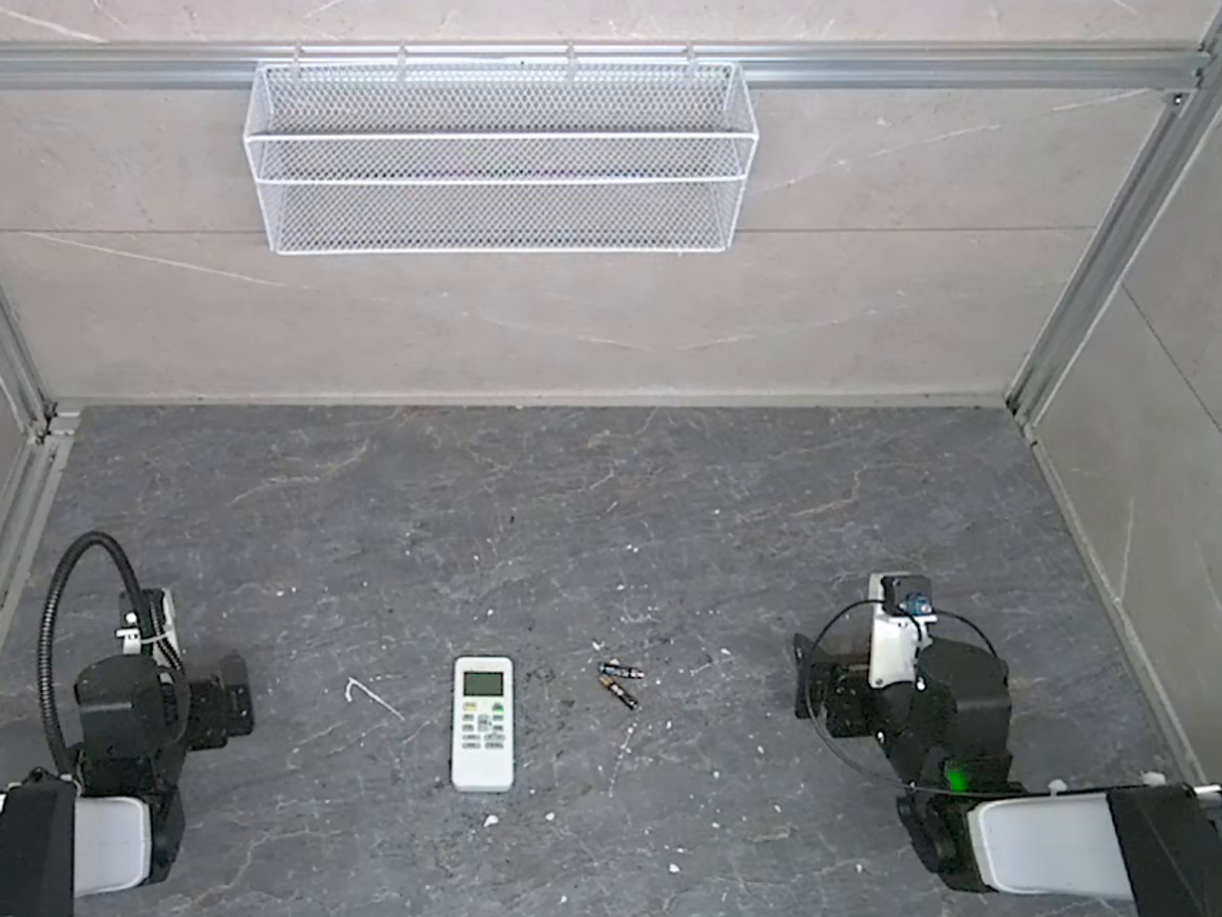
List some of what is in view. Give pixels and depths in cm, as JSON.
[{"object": "white wire mesh basket", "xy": [377, 174], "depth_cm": 89.6}]
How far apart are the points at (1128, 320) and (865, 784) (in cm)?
58.6
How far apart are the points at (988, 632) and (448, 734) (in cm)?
55.0
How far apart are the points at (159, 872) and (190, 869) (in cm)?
18.9
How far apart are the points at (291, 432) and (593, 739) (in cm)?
50.3
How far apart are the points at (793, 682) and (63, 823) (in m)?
0.704
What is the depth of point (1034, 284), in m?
1.143
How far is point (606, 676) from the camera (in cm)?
99.9
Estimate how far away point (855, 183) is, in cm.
104.7
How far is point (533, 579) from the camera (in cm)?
107.8
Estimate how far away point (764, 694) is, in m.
0.991
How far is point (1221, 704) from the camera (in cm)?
96.5
